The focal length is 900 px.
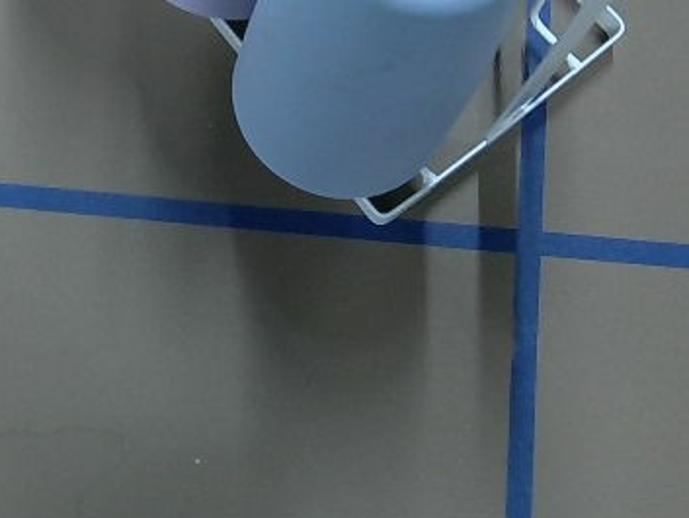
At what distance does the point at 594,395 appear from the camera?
0.368m

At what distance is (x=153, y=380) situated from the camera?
358mm

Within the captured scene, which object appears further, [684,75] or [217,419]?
[684,75]

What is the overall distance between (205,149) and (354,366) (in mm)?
108

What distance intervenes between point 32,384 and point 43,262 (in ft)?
0.161

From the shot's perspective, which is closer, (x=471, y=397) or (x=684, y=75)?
(x=471, y=397)

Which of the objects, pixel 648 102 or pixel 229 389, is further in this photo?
pixel 648 102

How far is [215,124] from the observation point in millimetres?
375

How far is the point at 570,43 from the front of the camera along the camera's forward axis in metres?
0.312

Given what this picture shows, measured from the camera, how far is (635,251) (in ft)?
1.241

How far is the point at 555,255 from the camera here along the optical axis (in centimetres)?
37.6

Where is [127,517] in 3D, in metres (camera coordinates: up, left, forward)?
(-0.100, 0.084, 0.350)

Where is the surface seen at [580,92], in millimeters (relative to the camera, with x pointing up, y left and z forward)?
(71, -100, 388)

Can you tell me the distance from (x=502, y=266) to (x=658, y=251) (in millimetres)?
64

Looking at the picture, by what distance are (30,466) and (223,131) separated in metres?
0.155

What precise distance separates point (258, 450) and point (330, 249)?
0.085 metres

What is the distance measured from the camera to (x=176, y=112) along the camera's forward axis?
375 millimetres

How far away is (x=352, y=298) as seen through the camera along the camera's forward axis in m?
0.369

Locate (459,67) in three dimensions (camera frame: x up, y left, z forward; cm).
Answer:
(5.1, -3.0, 24.0)

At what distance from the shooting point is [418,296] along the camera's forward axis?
37.0 centimetres

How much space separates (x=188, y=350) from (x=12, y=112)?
12.6 centimetres
